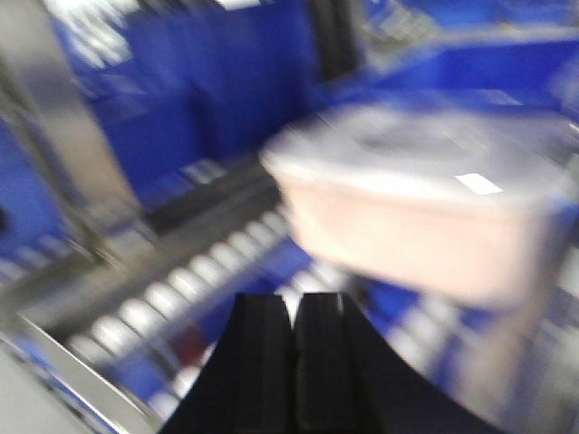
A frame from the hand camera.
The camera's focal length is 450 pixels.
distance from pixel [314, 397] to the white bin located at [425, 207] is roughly 14.4 inches
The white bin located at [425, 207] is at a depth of 16.7 inches.
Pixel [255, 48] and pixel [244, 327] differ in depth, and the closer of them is pixel [244, 327].
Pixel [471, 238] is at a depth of 16.5 inches.
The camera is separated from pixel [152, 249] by 22.2 inches.
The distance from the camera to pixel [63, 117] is 18.9 inches.
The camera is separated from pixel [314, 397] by 3.2 inches.
